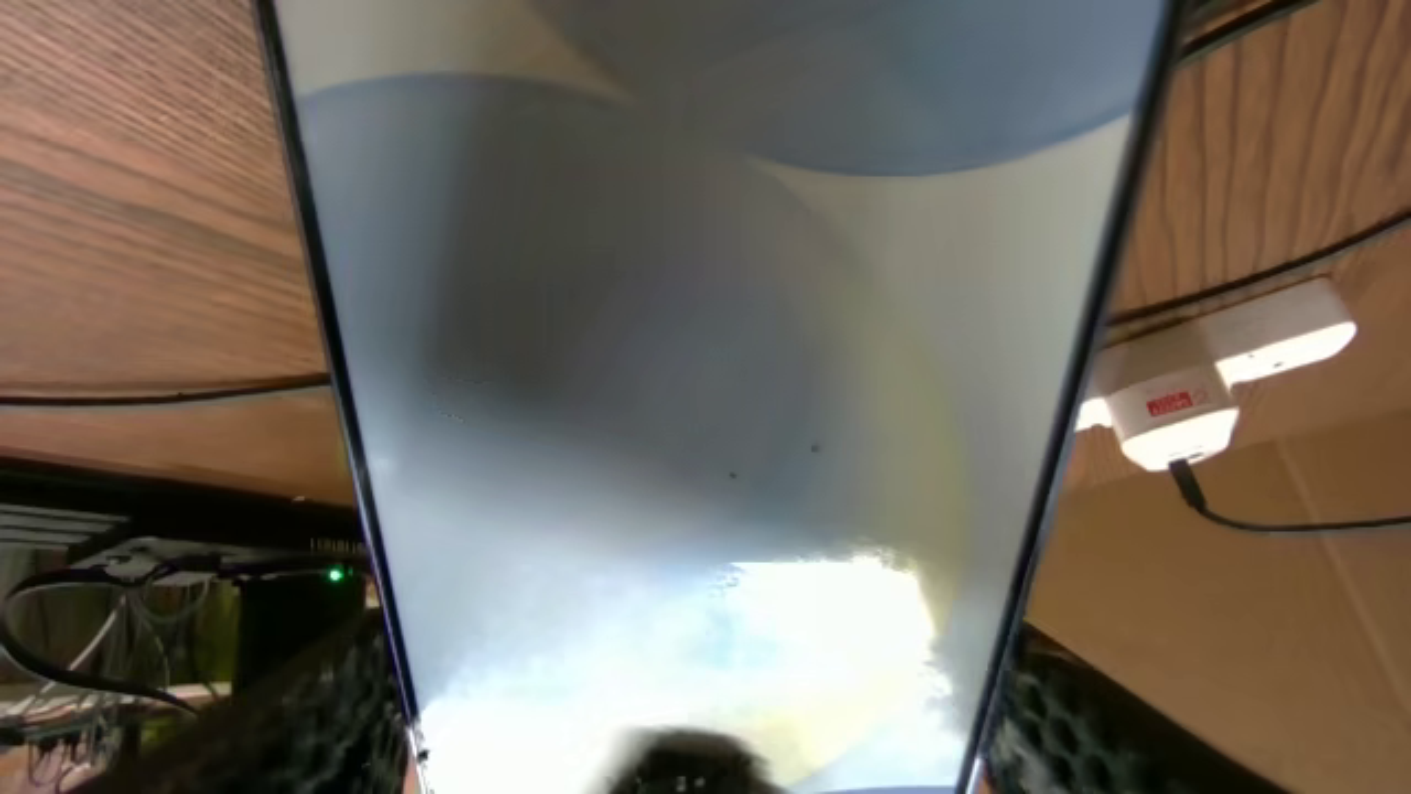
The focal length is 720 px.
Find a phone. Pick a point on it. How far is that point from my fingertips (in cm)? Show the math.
Where the fingertips would meet: pixel (700, 651), depth ≈ 9.5 cm
Phone: pixel (713, 230), depth ≈ 6.4 cm
Ahead = object depth − fingertip depth = 6.4 − 9.5 = -3.1 cm
Right of the fingertips ≈ 0.1 cm
Down from the fingertips ≈ -4.9 cm
Straight-line distance = √(ahead² + right² + down²) = √((-3.1)² + 0.1² + (-4.9)²) = 5.8 cm
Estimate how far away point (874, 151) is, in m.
0.060
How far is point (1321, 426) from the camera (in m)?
0.619
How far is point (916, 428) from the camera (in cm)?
7.2
